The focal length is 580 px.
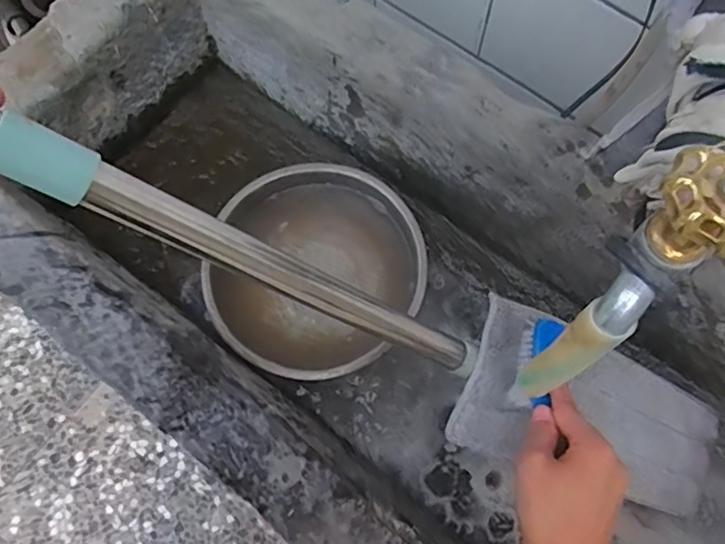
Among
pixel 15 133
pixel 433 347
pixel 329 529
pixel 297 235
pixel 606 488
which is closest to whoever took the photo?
pixel 15 133

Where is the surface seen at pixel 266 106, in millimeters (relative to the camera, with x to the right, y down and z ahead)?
(-131, -227, 791)

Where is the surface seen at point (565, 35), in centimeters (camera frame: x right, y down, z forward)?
(37.8, -43.8, 107.2)

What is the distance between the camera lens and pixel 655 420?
57.7cm

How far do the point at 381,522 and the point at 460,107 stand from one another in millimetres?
421

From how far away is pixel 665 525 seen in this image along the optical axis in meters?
0.631

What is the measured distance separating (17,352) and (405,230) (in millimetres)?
1032

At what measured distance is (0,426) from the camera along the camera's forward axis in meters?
1.220

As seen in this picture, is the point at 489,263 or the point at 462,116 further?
the point at 489,263

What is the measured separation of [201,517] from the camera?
3.813ft

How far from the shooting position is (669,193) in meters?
0.223

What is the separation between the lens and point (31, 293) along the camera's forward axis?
555 millimetres

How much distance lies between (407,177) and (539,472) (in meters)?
0.440

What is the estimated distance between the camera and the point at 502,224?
2.334ft

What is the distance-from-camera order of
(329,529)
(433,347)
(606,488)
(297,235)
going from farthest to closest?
1. (297,235)
2. (329,529)
3. (433,347)
4. (606,488)

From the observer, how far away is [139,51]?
0.706 metres

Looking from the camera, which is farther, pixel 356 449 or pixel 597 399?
pixel 356 449

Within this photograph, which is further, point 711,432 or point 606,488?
point 711,432

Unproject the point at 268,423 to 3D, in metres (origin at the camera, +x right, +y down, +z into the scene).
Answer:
(-0.085, 0.137, 0.519)

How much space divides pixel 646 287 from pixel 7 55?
0.703 meters

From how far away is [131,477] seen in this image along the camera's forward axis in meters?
1.187

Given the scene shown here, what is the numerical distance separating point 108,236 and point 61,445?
70.3 cm

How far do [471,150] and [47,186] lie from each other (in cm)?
45.2
